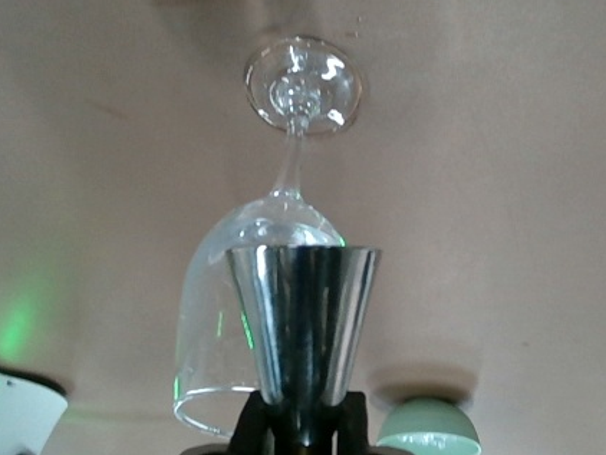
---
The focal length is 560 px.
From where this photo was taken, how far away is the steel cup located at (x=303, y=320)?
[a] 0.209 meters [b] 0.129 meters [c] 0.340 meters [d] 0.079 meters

[b]

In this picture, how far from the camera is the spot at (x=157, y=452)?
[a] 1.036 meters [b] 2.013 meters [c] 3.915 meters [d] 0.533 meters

[a]

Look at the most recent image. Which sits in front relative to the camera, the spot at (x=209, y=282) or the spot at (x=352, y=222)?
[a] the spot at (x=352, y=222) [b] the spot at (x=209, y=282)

[b]

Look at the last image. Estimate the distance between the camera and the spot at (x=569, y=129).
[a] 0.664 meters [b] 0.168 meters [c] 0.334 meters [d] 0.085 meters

[c]

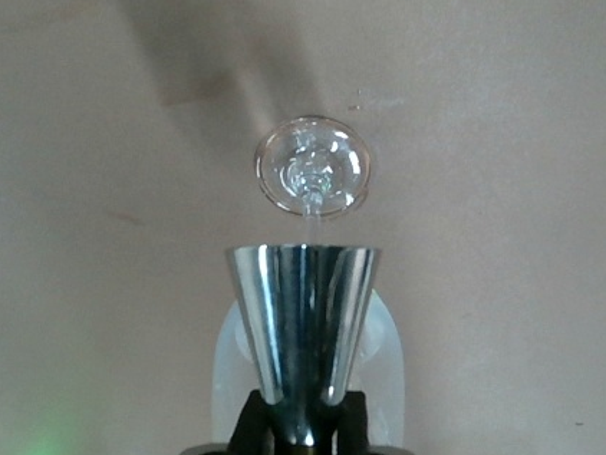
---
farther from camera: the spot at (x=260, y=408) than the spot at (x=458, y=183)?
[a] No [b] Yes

[a]

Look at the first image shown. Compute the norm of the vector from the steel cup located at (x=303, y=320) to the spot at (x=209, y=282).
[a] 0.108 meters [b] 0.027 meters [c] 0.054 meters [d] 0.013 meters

[a]

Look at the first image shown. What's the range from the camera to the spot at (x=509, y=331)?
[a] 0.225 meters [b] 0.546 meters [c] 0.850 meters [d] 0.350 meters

[b]

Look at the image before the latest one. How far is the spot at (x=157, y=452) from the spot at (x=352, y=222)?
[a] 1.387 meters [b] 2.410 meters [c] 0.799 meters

[c]

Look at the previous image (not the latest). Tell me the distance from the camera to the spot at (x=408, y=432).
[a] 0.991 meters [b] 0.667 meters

[b]

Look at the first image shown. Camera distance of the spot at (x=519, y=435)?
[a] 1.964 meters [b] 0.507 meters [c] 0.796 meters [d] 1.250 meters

[c]

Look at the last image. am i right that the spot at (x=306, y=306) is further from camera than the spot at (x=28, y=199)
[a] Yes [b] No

[b]

